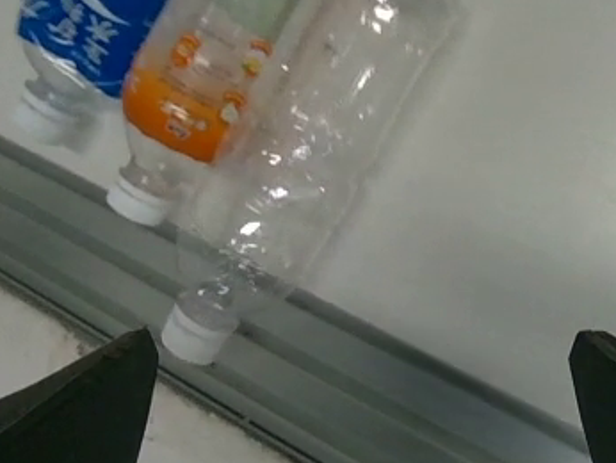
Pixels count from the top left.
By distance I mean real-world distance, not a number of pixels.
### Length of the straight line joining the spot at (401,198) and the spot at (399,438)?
Roughly 4.5 inches

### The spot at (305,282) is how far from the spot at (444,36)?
Roughly 5.3 inches

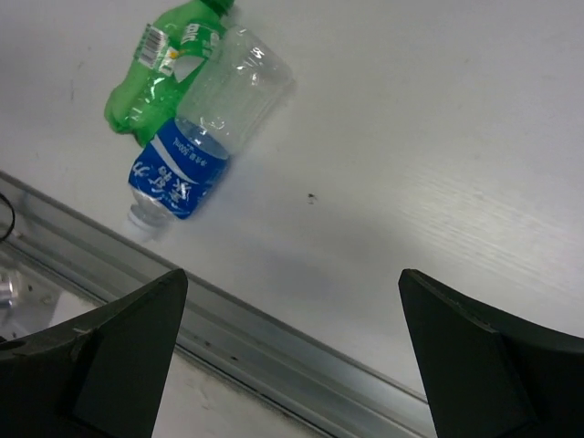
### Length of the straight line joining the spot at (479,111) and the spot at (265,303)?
Roughly 9.7 inches

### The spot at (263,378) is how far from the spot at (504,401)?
Roughly 11.5 inches

